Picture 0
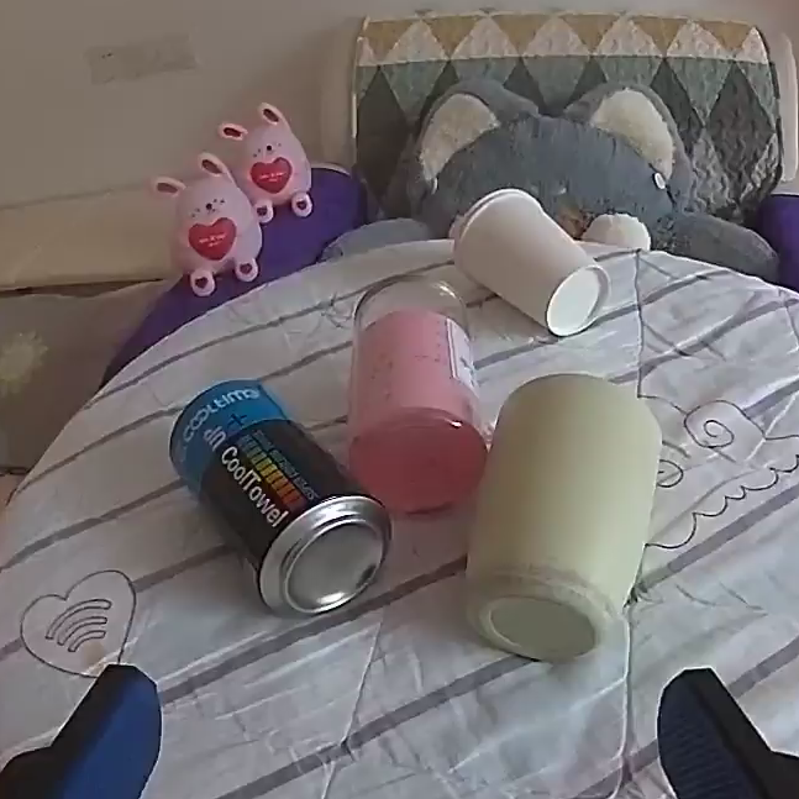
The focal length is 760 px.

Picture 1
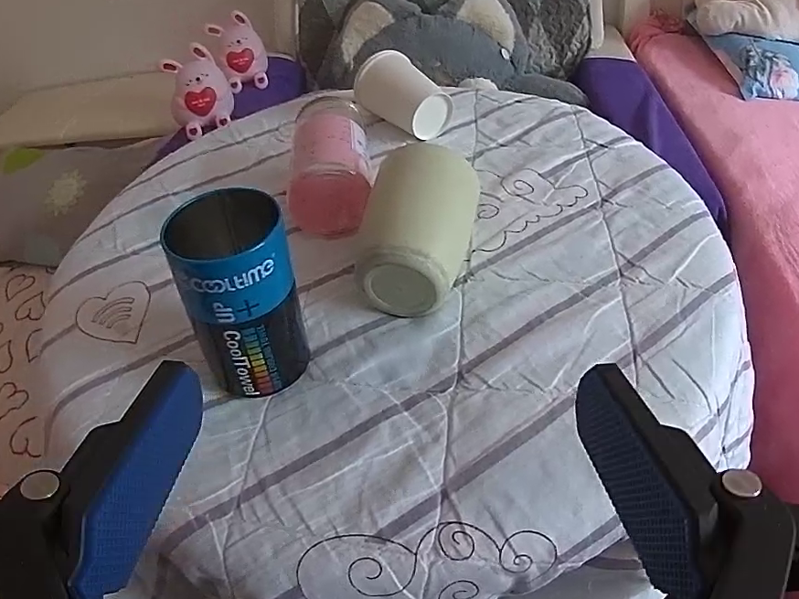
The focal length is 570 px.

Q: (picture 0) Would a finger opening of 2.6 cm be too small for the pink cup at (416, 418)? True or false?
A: True.
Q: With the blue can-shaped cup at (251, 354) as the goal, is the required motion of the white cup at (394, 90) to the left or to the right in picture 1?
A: left
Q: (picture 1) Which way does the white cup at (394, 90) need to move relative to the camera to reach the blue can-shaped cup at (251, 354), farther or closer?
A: closer
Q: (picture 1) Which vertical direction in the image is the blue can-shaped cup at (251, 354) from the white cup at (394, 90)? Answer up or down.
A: down
